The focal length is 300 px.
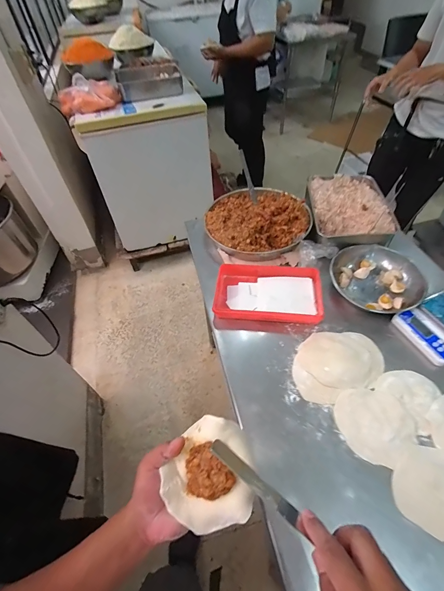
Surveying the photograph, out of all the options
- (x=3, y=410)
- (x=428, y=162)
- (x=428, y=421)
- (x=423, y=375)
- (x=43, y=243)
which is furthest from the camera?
(x=43, y=243)

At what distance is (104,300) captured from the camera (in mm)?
2071

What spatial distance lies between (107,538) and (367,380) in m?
0.578

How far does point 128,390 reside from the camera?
1.664 m

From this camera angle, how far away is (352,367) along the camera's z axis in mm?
687

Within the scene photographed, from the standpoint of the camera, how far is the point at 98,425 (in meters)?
1.526

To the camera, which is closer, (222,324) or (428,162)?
(222,324)

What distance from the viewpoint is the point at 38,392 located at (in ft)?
3.268

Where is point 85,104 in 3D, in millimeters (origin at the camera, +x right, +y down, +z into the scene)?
(-674, -941, 1475)

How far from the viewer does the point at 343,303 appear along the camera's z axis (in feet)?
2.796

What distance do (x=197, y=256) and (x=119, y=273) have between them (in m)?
1.357

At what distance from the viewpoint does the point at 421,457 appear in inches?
23.24

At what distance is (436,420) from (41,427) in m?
1.154

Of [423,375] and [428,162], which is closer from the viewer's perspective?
[423,375]

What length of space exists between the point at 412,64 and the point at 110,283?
2.101 m

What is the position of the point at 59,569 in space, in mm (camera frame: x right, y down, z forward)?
(-193, 327, 356)

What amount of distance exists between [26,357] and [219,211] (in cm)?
78.1

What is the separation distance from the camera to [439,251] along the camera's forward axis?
2041 millimetres

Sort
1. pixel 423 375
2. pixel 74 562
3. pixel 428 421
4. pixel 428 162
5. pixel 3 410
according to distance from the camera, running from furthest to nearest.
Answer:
pixel 428 162 → pixel 3 410 → pixel 423 375 → pixel 428 421 → pixel 74 562

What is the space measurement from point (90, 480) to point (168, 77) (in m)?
2.022

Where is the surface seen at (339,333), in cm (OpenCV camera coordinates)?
(30.7, 10.0, 78.2)

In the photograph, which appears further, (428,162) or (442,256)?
(442,256)

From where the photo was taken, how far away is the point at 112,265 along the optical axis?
2.282m
